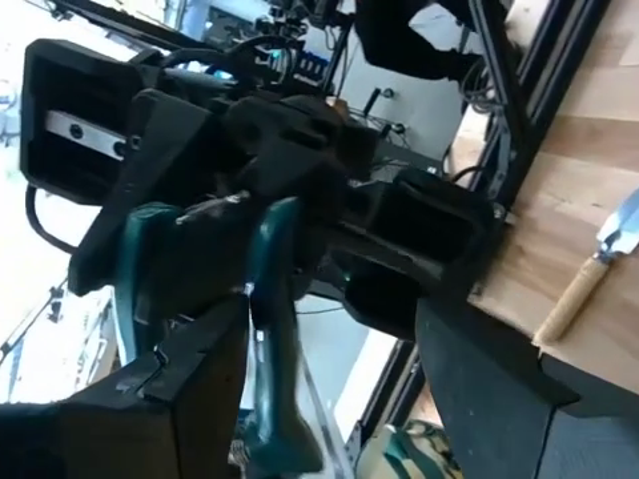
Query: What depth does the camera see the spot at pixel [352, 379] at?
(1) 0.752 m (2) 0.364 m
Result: (1)
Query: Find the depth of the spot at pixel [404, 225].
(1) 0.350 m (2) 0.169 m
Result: (2)
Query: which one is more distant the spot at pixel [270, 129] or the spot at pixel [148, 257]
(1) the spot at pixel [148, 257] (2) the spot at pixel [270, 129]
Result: (2)
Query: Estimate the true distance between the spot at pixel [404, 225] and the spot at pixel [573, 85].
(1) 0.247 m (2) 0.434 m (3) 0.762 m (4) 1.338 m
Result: (2)
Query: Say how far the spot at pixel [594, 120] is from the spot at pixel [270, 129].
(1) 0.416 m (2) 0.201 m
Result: (1)
